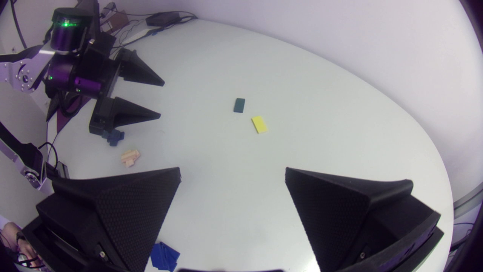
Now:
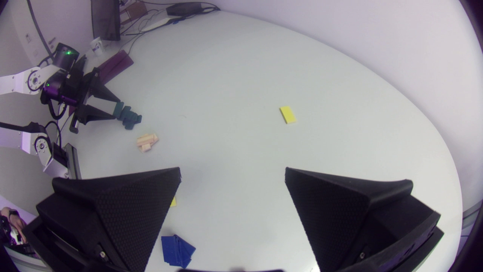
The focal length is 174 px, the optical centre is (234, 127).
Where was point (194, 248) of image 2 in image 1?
[178, 253]
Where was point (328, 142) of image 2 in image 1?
[300, 149]
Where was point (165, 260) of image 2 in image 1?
[153, 264]
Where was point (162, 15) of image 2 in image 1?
[142, 26]
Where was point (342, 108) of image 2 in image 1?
[316, 113]
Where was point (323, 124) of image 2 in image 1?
[296, 131]
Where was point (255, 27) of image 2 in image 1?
[231, 35]
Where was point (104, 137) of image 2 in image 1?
[91, 154]
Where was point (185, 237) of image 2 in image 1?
[169, 243]
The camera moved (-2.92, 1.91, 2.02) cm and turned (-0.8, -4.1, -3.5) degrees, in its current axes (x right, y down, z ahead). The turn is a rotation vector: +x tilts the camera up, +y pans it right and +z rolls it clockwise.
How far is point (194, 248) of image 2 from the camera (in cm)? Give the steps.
Same point in image 1: (178, 253)
Lens distortion: too large to triangulate
Estimated depth ≈ 21.3 cm
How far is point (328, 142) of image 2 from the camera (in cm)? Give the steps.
Same point in image 1: (300, 149)
Lens distortion: too large to triangulate
Estimated depth ≈ 30.4 cm
